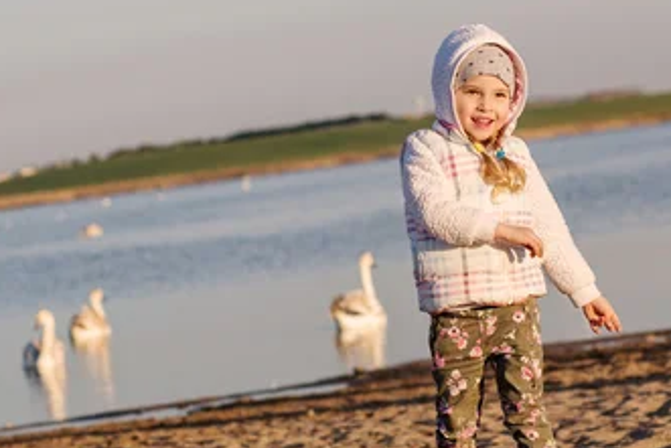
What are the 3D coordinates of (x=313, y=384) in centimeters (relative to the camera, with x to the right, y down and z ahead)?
(-24, 170, 1704)

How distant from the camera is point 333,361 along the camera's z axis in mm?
18757

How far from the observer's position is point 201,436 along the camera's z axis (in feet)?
44.9

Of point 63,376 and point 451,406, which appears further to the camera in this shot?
point 63,376

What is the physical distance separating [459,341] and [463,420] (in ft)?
1.18

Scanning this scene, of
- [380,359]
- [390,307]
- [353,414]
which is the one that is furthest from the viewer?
[390,307]

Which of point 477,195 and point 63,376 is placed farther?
point 63,376

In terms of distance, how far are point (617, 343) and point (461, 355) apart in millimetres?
10080

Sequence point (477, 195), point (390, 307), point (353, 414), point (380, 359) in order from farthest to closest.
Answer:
point (390, 307) > point (380, 359) > point (353, 414) > point (477, 195)

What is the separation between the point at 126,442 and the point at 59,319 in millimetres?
17203

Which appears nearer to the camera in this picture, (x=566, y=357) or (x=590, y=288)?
(x=590, y=288)

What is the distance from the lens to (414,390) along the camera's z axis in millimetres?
14907

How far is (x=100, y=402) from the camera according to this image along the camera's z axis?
1829 cm

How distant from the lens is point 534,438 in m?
6.50

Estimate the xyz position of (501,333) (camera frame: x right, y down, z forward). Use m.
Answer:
(0.67, 0.44, 6.42)

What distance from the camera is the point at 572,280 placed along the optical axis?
6.47 metres

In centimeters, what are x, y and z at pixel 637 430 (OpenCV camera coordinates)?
(195, 133, 1033)

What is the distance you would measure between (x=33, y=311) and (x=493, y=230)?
28475mm

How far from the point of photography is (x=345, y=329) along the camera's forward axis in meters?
21.2

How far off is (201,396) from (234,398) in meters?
0.77

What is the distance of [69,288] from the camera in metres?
38.6

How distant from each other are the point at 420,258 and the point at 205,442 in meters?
7.17

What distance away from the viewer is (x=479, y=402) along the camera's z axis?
6.56m
